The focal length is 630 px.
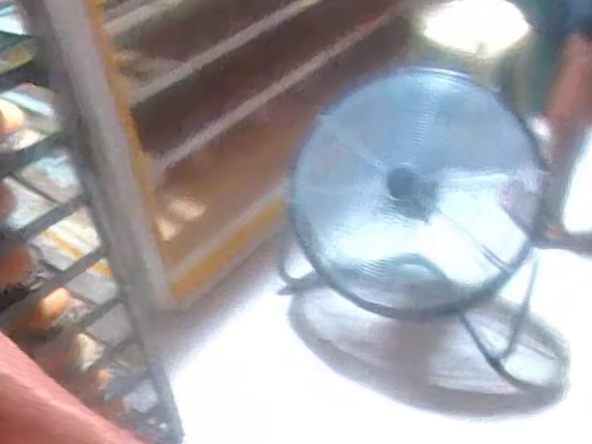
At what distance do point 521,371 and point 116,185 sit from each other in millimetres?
987

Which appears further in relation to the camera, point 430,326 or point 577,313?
point 577,313

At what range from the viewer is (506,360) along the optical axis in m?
1.434

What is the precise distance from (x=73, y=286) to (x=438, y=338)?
84.3 cm

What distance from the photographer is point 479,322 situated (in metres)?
1.474

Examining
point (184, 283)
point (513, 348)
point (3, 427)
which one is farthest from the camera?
point (184, 283)

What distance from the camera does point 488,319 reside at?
147.1 cm

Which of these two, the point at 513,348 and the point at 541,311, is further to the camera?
the point at 541,311

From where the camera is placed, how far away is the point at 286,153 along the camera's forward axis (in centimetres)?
164.0

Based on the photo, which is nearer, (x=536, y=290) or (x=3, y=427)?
(x=3, y=427)

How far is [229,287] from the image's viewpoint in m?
1.662

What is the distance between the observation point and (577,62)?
176.5 cm

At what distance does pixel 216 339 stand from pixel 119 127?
2.046ft

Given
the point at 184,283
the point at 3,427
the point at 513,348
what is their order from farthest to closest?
the point at 184,283 → the point at 513,348 → the point at 3,427

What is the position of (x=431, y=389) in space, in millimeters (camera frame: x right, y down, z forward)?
(305, 378, 1431)

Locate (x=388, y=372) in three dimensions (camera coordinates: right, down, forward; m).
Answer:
(0.216, 0.350, 1.477)

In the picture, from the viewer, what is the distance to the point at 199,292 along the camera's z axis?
164.5cm

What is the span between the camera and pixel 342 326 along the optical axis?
5.066 feet

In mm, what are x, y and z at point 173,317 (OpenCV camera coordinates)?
(-305, 236, 1568)

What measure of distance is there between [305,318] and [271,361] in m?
0.139

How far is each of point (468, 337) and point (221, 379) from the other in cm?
62.1

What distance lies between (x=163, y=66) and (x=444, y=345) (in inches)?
35.98

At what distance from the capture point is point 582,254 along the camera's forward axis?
1705mm
